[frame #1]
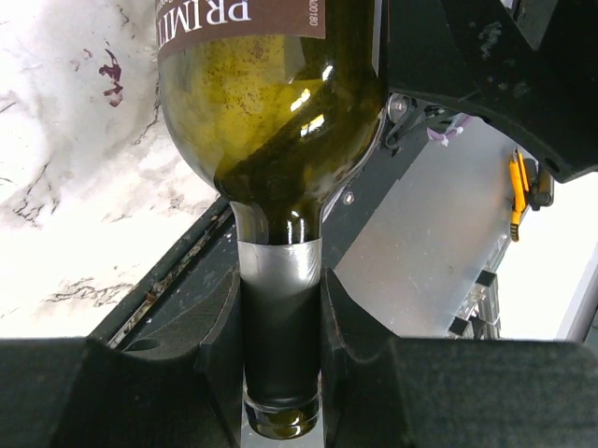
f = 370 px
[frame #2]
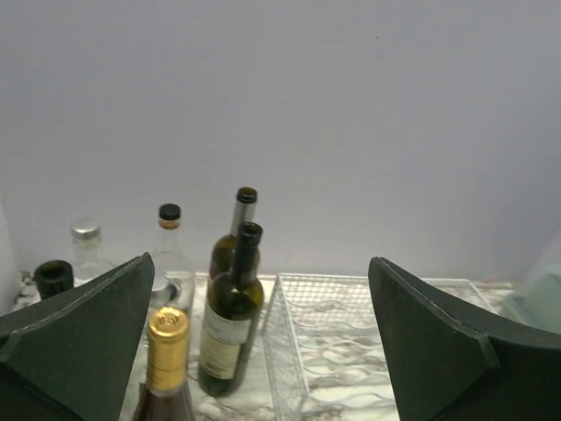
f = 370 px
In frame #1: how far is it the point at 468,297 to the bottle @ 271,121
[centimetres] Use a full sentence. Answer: Taking depth into account, the point at 468,297 and the bottle @ 271,121 are 69.9cm apart.
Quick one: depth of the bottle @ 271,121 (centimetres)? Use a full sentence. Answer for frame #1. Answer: The distance between the lens and the bottle @ 271,121 is 9.5cm.
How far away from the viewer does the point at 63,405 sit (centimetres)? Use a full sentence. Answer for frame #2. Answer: The distance from the camera to the point at 63,405 is 8.5cm.
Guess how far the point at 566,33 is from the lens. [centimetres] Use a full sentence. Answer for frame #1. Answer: The z-distance from the camera to the point at 566,33 is 11.5cm.
